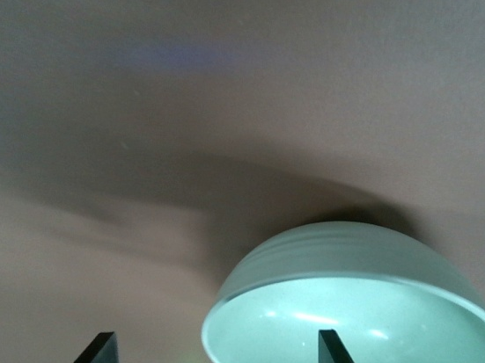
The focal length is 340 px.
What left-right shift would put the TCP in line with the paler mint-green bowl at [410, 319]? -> Right 106 mm
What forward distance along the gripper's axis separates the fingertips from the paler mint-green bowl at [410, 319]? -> 24 mm
